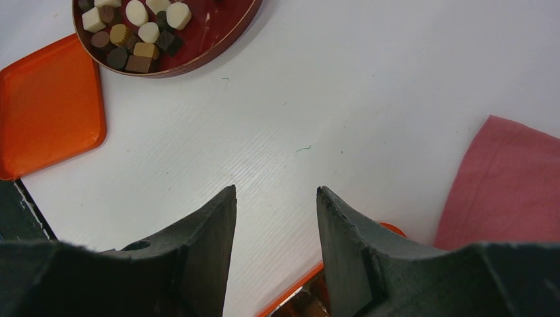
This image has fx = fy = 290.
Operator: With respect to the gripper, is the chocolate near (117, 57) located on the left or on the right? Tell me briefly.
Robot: Easy: left.
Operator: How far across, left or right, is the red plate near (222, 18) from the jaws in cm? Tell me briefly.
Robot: It's 7.0 cm to the left.
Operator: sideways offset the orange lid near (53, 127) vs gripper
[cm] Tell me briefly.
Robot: 32.2 cm to the left, more or less.
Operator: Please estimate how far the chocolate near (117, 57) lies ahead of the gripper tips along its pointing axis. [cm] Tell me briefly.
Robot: The chocolate near (117, 57) is 26.2 cm ahead.
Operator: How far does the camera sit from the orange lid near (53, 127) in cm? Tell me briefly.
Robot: Around 40.6 cm.
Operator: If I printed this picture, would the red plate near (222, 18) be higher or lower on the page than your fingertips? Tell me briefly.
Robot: In the picture, the red plate near (222, 18) appears higher than the fingertips.
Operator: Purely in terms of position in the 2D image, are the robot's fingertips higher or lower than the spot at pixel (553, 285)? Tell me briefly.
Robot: The robot's fingertips are higher in the 2D image.
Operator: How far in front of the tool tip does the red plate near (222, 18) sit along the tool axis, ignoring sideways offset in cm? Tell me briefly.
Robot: Roughly 29.2 cm.
